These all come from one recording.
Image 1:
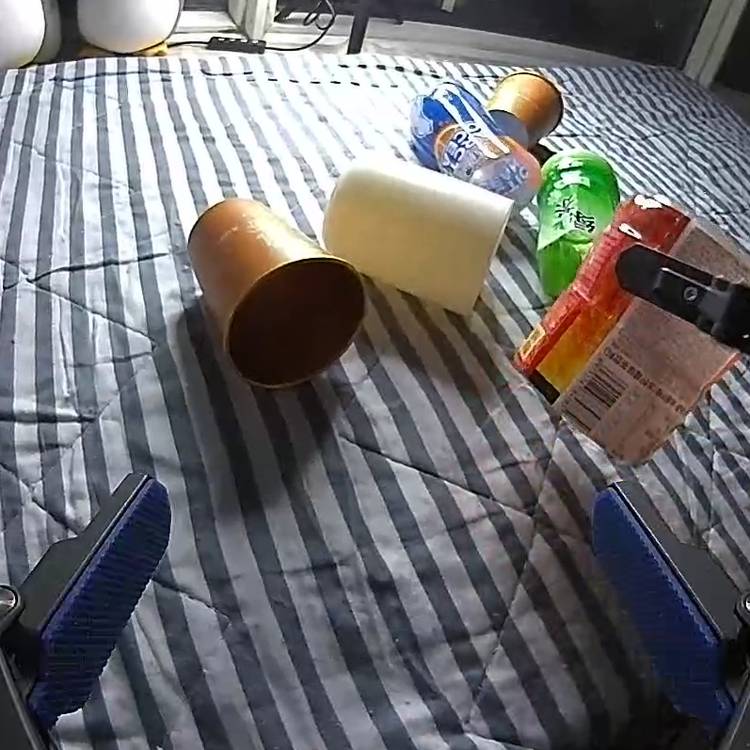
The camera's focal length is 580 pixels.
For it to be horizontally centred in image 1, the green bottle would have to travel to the left.
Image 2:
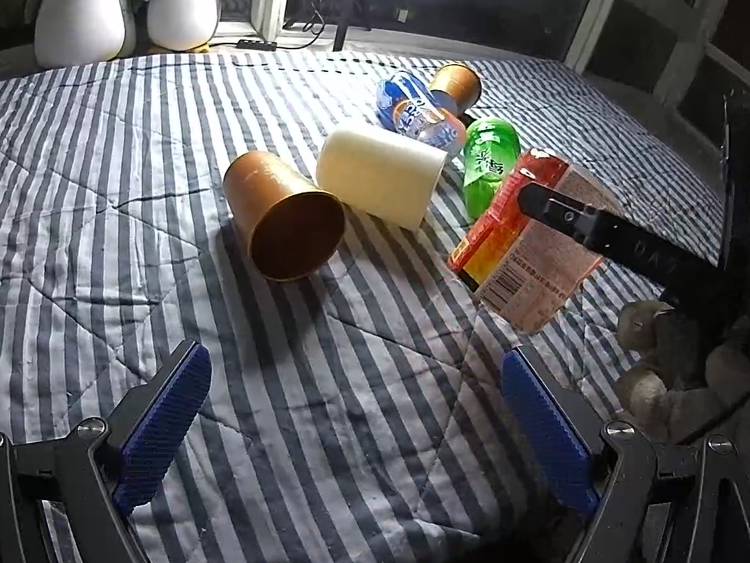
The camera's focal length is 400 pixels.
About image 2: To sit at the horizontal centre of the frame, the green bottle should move left.
